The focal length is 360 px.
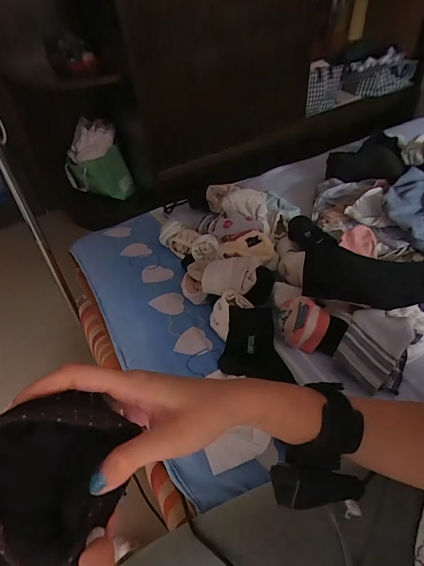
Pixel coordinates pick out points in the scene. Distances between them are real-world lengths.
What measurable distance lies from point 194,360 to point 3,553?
1.287ft

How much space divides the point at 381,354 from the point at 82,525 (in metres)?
0.455

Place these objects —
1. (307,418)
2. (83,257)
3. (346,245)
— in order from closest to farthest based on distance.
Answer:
(307,418), (346,245), (83,257)

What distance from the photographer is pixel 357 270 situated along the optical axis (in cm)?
59.8

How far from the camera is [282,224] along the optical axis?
2.446 ft

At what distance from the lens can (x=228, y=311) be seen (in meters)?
0.560

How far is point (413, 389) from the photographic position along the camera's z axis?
0.517m

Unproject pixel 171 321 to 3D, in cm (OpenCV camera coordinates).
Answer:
(-6.9, 6.6, 62.0)

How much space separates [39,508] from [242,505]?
0.278 m

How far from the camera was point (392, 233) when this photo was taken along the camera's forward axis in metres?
0.705

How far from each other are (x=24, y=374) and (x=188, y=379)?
1.410 meters

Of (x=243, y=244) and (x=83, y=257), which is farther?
(x=83, y=257)

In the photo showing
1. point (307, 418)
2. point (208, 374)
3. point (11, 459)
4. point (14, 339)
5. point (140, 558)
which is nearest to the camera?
point (11, 459)

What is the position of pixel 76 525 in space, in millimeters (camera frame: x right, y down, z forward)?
(-75, 133, 198)

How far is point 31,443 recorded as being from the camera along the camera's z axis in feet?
0.651

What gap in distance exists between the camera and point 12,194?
733 millimetres

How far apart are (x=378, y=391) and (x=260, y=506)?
240 mm

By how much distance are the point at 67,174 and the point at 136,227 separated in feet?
3.593

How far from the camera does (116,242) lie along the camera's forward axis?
32.45 inches

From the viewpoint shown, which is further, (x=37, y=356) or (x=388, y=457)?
(x=37, y=356)

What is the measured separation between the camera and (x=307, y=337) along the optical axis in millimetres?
556

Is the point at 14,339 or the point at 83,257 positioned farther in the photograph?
the point at 14,339

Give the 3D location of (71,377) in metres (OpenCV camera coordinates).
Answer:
(-0.090, 0.060, 0.229)
